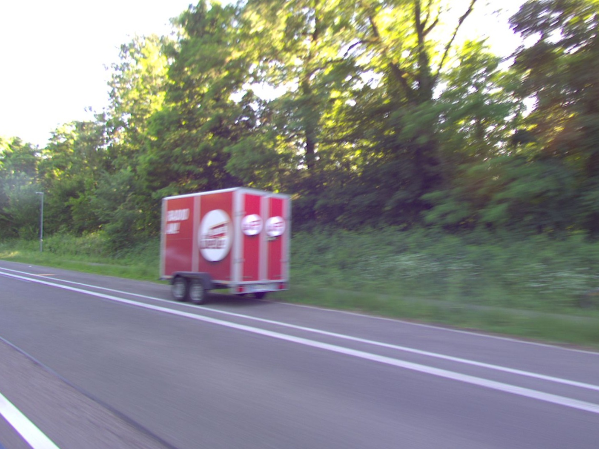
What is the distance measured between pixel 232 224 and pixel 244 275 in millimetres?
1100

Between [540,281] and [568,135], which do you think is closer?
[540,281]

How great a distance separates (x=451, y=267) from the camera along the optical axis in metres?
12.4

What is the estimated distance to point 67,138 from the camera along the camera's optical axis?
177 ft

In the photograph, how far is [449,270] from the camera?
1241 centimetres

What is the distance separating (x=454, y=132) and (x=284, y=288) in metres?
8.14

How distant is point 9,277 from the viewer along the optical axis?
16923 mm

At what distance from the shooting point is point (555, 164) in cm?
1429

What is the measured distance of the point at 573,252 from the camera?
12.5 metres

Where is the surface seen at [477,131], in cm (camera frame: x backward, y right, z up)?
(-1368, 582, 296)

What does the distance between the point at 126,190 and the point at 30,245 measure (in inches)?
836

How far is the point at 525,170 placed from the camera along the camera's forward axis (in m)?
13.9

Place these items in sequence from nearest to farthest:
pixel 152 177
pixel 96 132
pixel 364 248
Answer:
pixel 364 248 < pixel 152 177 < pixel 96 132

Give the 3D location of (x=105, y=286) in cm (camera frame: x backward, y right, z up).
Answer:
(-1424, -638, -198)

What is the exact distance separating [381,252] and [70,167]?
5037 cm

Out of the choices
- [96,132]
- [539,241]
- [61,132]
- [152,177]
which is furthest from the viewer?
[61,132]

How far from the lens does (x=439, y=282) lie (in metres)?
12.3

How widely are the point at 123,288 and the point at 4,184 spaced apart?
143ft

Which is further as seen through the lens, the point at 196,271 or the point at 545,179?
the point at 545,179

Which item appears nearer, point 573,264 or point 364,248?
point 573,264

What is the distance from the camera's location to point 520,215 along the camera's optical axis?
51.7 ft

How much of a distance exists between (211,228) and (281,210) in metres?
1.68

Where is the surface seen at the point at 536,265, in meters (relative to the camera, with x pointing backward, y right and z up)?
(-11.16, 6.37, -1.07)
